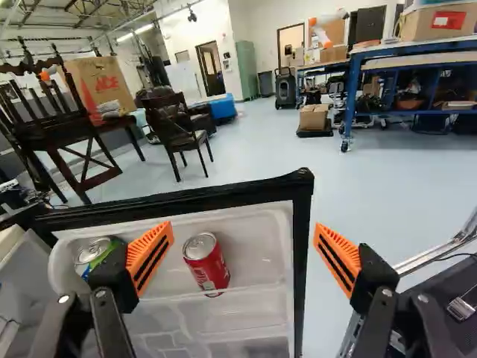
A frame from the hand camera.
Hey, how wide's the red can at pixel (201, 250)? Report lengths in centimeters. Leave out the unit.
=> 5.0
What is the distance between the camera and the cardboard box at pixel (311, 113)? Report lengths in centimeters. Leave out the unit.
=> 276.2
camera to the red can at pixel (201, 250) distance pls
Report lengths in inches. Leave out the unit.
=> 10.6
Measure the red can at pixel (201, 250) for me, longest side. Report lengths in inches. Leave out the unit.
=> 3.6
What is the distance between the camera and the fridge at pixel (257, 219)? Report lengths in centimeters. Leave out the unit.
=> 28.7
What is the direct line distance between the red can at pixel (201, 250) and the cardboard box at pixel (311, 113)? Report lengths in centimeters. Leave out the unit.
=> 298.4
